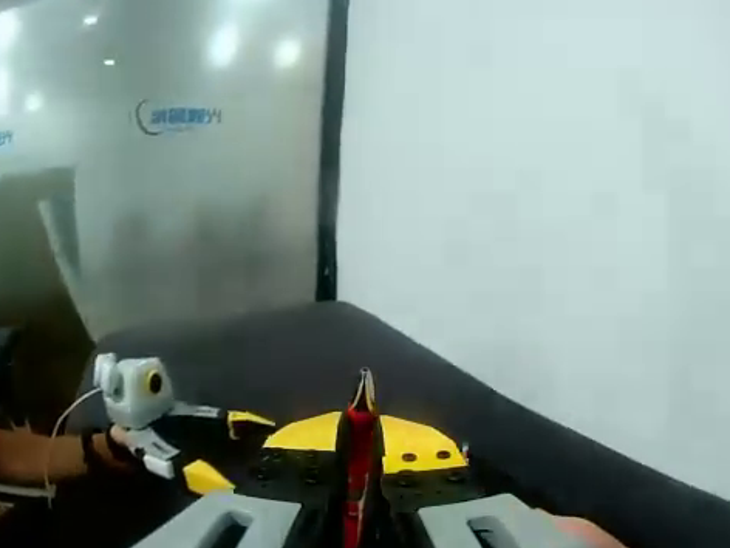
The range from the camera to the spot at x=424, y=322 is sixty-six centimetres.
The range from the camera to the spot at x=597, y=73 is twenty-nine centimetres.
The range from the camera to the spot at x=508, y=291 is forty-eight centimetres.
The range from the camera to the spot at x=548, y=50 is thirty-four centimetres.
